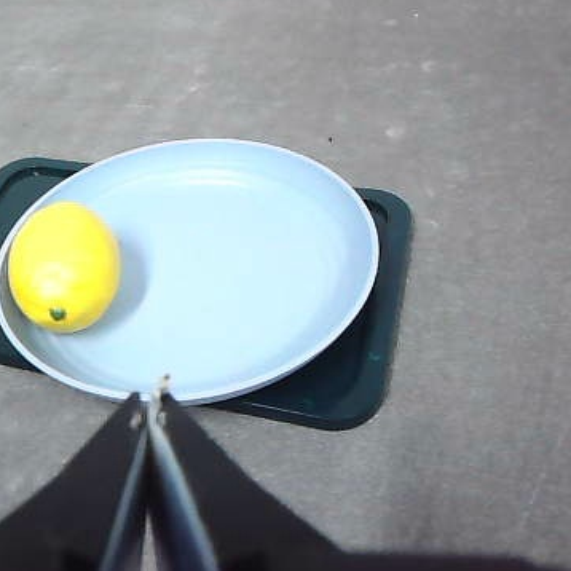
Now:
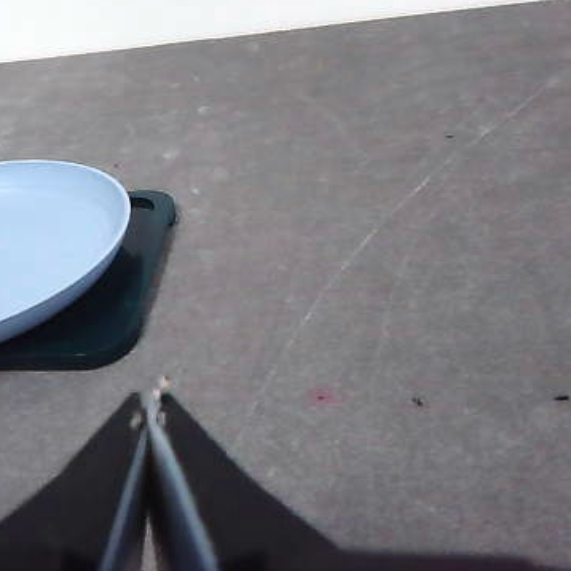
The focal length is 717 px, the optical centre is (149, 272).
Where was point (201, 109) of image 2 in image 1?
[426, 65]
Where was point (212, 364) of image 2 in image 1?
[471, 451]
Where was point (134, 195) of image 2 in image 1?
[365, 197]
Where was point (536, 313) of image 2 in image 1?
out of view
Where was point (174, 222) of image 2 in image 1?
[410, 238]
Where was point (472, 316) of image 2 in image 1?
out of view
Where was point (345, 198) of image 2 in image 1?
out of view
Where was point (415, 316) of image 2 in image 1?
out of view
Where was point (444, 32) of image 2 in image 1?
out of view
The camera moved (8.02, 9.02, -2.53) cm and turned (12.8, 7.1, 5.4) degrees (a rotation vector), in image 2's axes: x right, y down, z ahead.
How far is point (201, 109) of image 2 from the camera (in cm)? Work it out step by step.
In image 1: (426, 65)
Lens distortion: small
Without the rotation = (426, 65) rotated by (-12.8, -7.1, -5.4) degrees = (307, 216)
Disparity in y = 216 - 109 = 107 px
Pixels from centre = 216 - 272 = -56 px
Depth = (focal length · move down - pixels from centre · move ahead) / disparity = (717 · 9.02 - (-56) · (-2.53)) / 107 = (6467.34 - 141.68) / 107 = 6325.66 / 107 = 59.1 cm
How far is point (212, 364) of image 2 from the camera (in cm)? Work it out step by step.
In image 1: (471, 451)
Lens distortion: small
Without the rotation = (471, 451) rotated by (-12.8, -7.1, -5.4) degrees = (413, 591)
Disparity in y = 591 - 364 = 227 px
Pixels from centre = 591 - 272 = 319 px
Depth = (focal length · move down - pixels from centre · move ahead) / disparity = (717 · 9.02 - 319 · (-2.53)) / 227 = (6467.34 - (-807.07)) / 227 = 7274.41 / 227 = 32.0 cm
